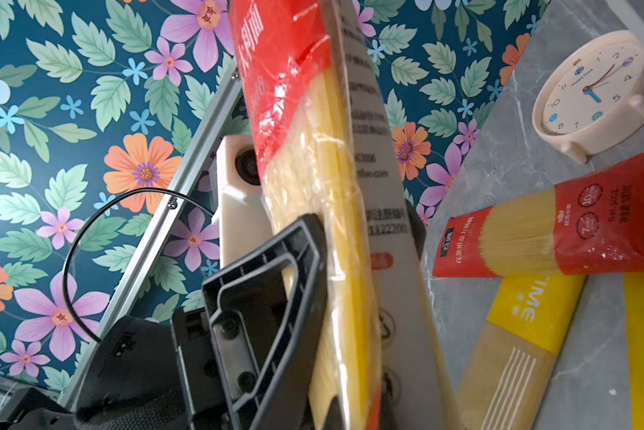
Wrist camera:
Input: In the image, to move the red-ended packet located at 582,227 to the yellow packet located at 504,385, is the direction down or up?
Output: down
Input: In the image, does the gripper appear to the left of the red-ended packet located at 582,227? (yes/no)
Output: yes
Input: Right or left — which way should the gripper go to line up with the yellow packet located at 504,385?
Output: right
